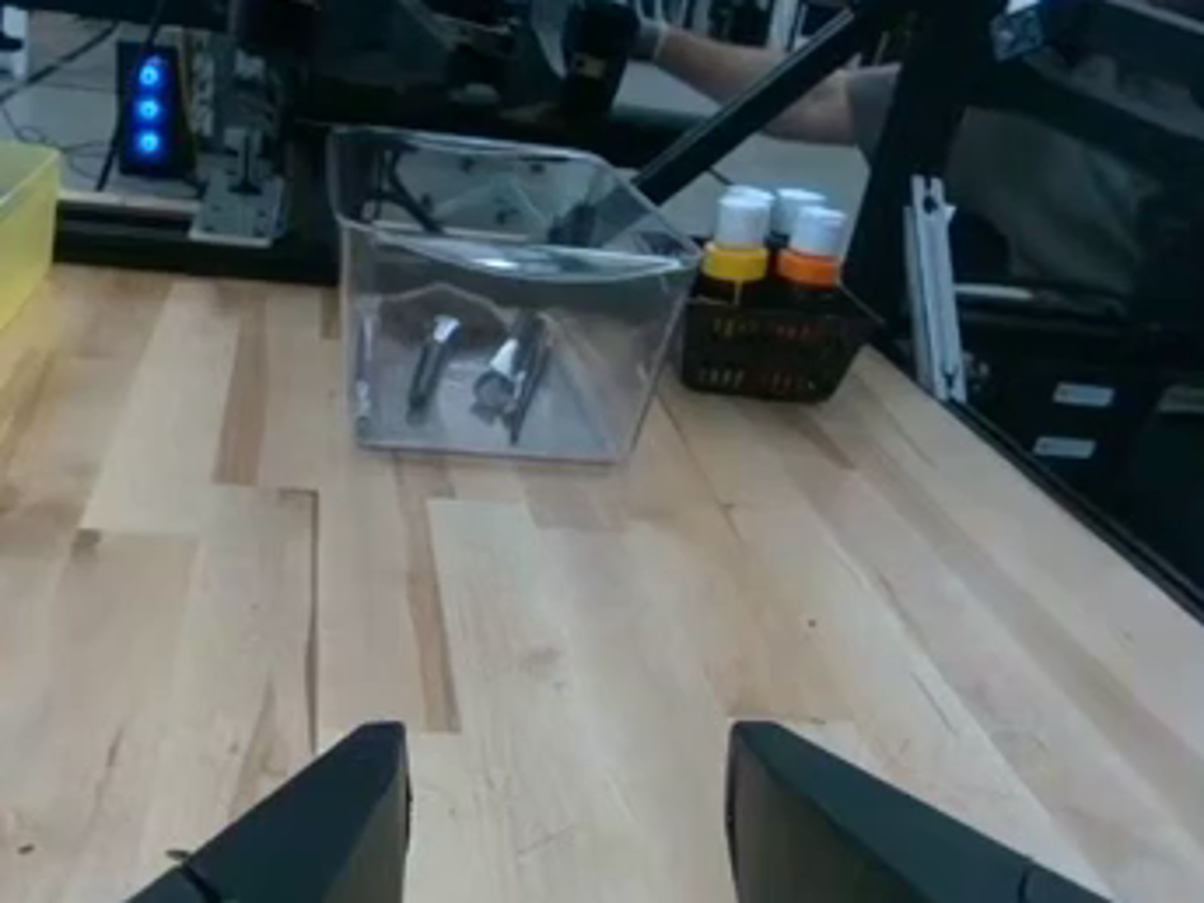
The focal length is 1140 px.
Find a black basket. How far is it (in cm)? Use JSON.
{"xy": [761, 351], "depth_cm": 61.4}
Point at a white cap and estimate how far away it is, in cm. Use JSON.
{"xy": [817, 236], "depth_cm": 59.8}
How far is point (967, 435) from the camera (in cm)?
62.6
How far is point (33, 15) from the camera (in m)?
1.115
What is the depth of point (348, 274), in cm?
45.9
